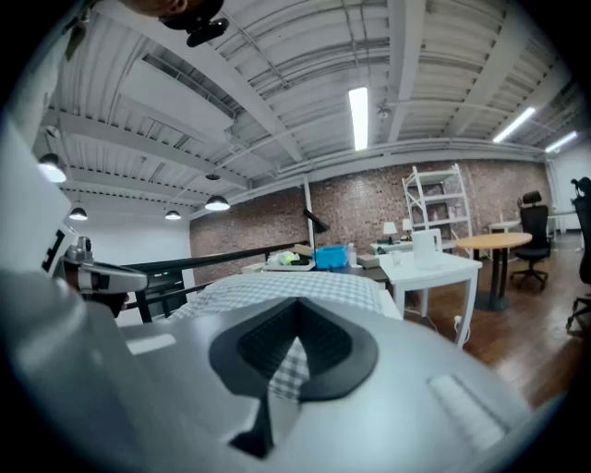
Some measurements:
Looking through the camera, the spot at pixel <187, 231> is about 5.50 m away.
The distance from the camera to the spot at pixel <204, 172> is 2.64 m.
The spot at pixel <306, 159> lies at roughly 3.08 m from the camera.
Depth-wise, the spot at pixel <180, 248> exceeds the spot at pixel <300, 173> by 1.78 m.
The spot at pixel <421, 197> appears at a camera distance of 1.81 m.
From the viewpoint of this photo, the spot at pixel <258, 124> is 1.96 m away.
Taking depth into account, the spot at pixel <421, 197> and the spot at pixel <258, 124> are 2.97 m apart.
